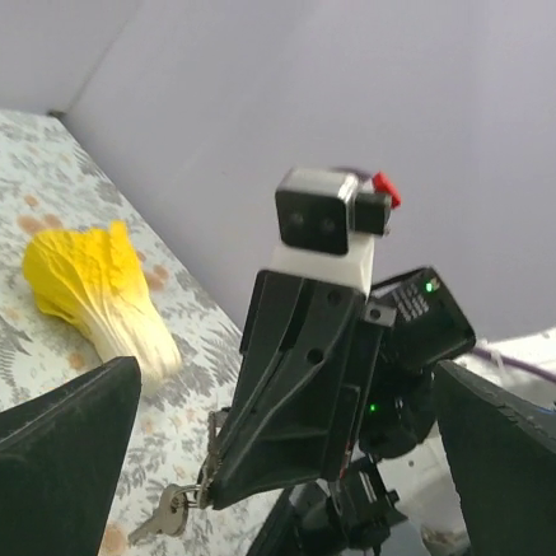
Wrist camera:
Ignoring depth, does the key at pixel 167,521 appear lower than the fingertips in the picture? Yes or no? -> yes
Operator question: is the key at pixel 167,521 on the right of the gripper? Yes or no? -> no
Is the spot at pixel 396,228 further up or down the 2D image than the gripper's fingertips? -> up
